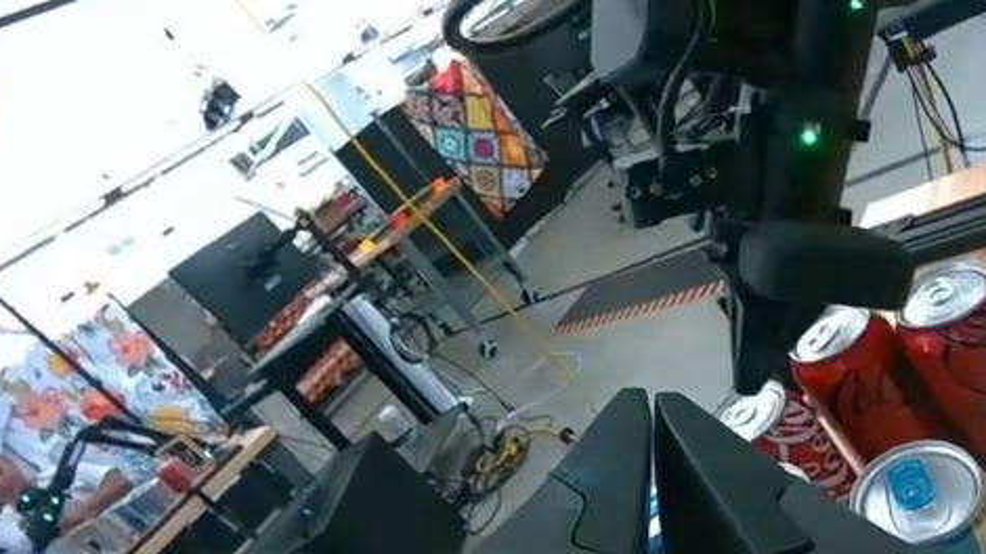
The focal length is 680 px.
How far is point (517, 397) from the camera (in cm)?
354.1
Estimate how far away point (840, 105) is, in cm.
30.4
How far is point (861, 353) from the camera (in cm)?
38.7
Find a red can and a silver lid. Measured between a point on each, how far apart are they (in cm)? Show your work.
Red can: pixel (846, 353), depth ~ 38.8 cm
Silver lid: pixel (953, 286), depth ~ 36.6 cm
Gap across the image ~ 6.3 cm
Depth gap = 38.8 - 36.6 = 2.2 cm
Total distance = sqrt(gap across the image**2 + depth gap**2) = sqrt(6.3**2 + 2.2**2) = 6.7 cm
